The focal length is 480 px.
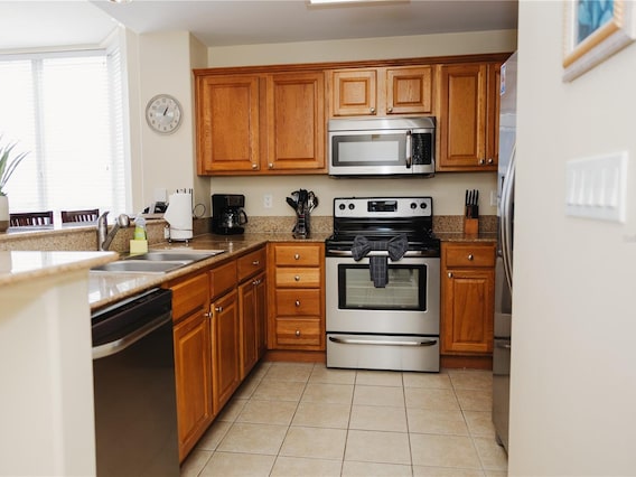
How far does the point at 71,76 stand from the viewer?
4.54 metres

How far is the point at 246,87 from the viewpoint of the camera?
3.55 m

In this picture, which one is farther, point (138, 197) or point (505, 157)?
point (138, 197)

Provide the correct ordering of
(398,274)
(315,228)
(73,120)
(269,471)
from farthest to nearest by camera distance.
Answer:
(73,120) → (315,228) → (398,274) → (269,471)

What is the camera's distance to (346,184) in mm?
3805

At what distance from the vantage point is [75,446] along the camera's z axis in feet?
3.30

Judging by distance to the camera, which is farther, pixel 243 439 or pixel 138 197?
pixel 138 197

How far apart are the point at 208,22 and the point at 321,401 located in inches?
103

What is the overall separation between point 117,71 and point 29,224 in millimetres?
1630

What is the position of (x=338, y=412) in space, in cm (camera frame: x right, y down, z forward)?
(11, 94, 260)

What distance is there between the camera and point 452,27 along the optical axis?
3.47 meters

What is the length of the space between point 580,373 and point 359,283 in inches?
92.6

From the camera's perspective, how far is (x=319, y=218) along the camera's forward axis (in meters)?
3.84

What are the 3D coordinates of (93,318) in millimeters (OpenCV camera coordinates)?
(-609, 217, 1285)

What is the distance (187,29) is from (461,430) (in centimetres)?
314

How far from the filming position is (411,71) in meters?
3.39

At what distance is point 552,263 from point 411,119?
2.46 m

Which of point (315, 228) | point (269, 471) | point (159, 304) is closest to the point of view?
point (159, 304)

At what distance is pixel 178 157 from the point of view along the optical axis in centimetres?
361

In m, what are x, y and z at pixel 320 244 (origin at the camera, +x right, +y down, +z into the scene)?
(0.02, 0.04, 3.29)

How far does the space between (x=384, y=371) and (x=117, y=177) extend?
299cm

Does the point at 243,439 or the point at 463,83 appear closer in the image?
the point at 243,439

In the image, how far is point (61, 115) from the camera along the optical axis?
4.60 m
